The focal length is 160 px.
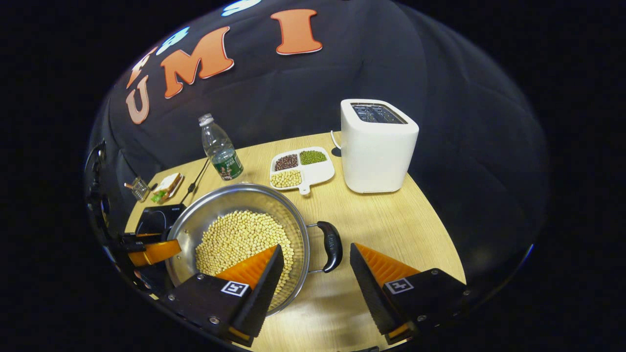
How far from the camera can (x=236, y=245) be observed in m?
0.227

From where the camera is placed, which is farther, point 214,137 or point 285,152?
point 285,152

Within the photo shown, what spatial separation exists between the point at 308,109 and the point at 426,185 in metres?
0.683

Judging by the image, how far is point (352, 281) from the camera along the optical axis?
0.177 metres

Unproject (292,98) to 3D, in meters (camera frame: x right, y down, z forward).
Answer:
(-0.077, -0.333, 0.494)

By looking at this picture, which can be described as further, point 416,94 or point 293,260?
point 416,94

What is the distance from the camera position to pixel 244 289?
0.061 m

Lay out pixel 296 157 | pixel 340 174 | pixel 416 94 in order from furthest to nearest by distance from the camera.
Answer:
1. pixel 416 94
2. pixel 296 157
3. pixel 340 174

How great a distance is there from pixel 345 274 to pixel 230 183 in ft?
1.022

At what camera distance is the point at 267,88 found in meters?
0.447

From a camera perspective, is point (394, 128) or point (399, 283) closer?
point (399, 283)

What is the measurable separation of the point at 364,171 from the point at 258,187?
19.0 centimetres

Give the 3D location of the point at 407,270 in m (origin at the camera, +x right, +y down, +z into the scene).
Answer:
(0.066, 0.073, 0.077)

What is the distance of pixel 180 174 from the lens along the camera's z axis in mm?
442

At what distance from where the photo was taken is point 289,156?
1.441ft

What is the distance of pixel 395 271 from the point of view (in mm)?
80

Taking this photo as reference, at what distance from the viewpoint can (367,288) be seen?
0.079 metres

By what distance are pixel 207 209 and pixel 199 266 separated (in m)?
0.135

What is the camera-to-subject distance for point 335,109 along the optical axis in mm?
553

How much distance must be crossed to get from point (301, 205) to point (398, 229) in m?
0.192

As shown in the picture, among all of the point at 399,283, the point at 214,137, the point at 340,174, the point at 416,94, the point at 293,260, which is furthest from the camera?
the point at 416,94

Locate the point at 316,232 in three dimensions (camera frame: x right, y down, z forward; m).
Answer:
(0.005, 0.103, 0.256)

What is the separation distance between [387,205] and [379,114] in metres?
0.216
